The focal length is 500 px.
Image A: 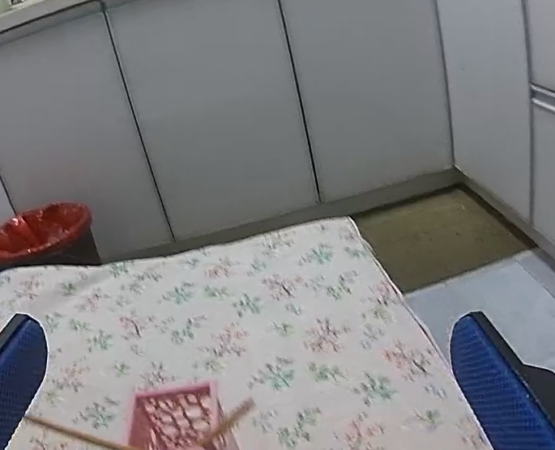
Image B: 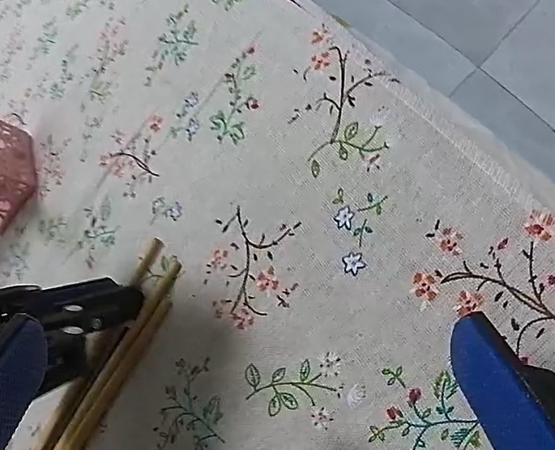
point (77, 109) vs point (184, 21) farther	point (77, 109)
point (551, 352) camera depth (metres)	0.137
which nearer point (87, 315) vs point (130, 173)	point (87, 315)
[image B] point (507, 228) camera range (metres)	0.155
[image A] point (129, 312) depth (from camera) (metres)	0.655
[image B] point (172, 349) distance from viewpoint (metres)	0.230
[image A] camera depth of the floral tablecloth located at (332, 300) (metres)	0.603
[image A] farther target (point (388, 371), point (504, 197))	point (504, 197)
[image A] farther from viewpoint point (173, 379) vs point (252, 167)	point (252, 167)
